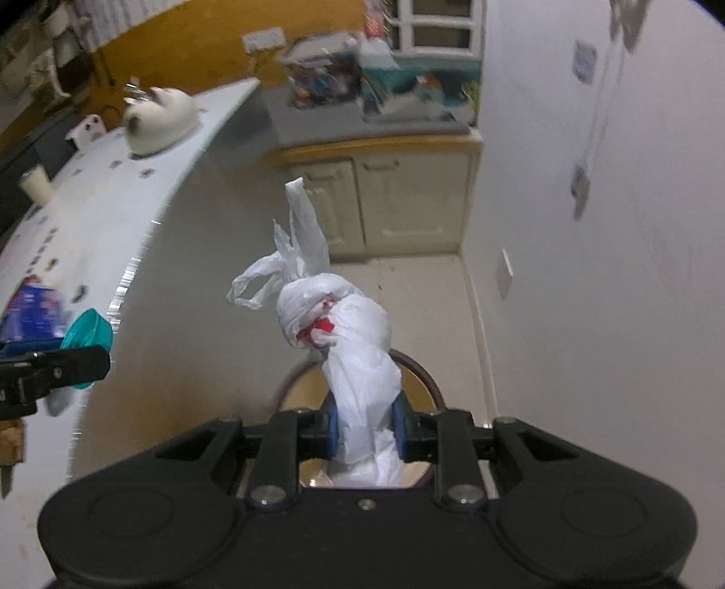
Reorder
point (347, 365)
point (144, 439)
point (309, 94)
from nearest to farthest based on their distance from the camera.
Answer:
1. point (347, 365)
2. point (144, 439)
3. point (309, 94)

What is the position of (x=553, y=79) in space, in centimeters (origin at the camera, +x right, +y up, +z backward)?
(28.9, 37.3, -37.7)

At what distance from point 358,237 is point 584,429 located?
3.117 ft

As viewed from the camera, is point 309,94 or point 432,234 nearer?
point 309,94

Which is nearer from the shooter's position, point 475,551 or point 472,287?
point 475,551

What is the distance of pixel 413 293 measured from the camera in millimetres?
1179

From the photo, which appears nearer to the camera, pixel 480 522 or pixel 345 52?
pixel 480 522

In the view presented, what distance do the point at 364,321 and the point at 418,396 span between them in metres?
0.368

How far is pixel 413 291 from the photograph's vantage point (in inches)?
46.66

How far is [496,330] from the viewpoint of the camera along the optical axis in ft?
2.836

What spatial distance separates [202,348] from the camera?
436 millimetres

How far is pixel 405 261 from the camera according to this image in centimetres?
126.0

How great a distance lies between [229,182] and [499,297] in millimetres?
685

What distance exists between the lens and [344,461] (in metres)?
0.114

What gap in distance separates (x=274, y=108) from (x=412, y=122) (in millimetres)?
512

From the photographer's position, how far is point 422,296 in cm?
116.9

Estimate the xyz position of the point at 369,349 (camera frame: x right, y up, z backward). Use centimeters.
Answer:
(0.0, -1.4, -13.9)

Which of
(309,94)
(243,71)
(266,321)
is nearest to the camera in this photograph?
(266,321)

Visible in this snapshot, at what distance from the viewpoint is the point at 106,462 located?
0.229 metres

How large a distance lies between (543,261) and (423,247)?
27.55 inches

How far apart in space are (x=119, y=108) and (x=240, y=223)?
1.412 metres

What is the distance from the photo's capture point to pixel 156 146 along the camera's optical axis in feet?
1.540

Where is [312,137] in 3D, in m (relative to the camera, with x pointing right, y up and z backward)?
(-0.160, 0.493, -0.835)
